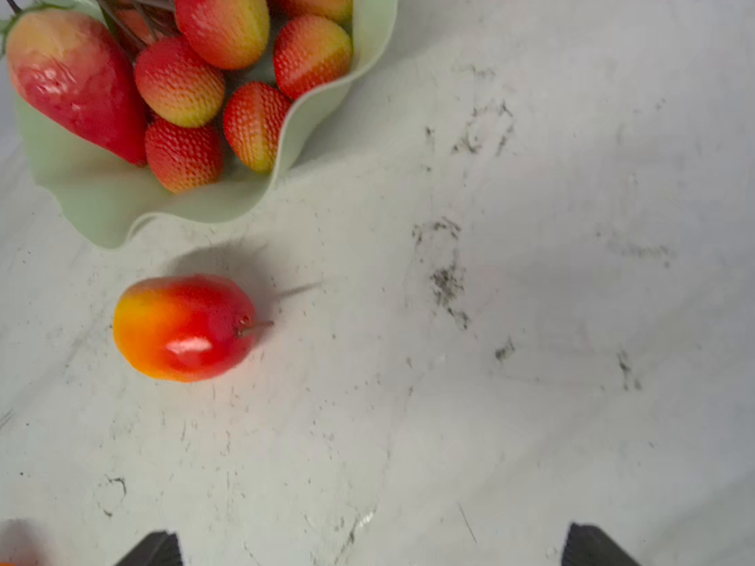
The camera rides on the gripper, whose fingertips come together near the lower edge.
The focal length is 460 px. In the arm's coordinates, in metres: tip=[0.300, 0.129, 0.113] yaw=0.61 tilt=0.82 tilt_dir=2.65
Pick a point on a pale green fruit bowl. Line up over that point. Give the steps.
Pale green fruit bowl: at (110, 194)
Going straight down, the gripper lands at: (472, 483)
Error right in the image ≈ -0.159 m
Error up in the image ≈ 0.126 m
Image right, in the arm's axes = (cos(yaw), sin(yaw)) = (cos(0.61), sin(0.61)) = (0.820, 0.573)
Image up, in the arm's axes = (-sin(yaw), cos(yaw)) = (-0.573, 0.820)
Move = error right × image right + error up × image up = -0.159 × (0.820, 0.573) + 0.126 × (-0.573, 0.820) = (-0.203, 0.012) m
Target = tip + move = (0.300, 0.129) + (-0.203, 0.012) = (0.097, 0.141) m
Distance to move = √((-0.203)² + 0.012²) = 0.203 m
Lined up before moving (within 0.02 m)? 0.203 ≥ 0.02, so no
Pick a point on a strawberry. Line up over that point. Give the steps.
Strawberry: at (69, 67)
Going straight down, the gripper lands at: (472, 483)
Error right in the image ≈ -0.150 m
Error up in the image ≈ 0.168 m
Image right, in the arm's axes = (cos(yaw), sin(yaw)) = (cos(0.61), sin(0.61)) = (0.820, 0.573)
Image up, in the arm's axes = (-sin(yaw), cos(yaw)) = (-0.573, 0.820)
Move = error right × image right + error up × image up = -0.150 × (0.820, 0.573) + 0.168 × (-0.573, 0.820) = (-0.219, 0.052) m
Target = tip + move = (0.300, 0.129) + (-0.219, 0.052) = (0.081, 0.181) m
Distance to move = √((-0.219)² + 0.052²) = 0.225 m
Lined up before moving (within 0.02 m)? 0.225 ≥ 0.02, so no
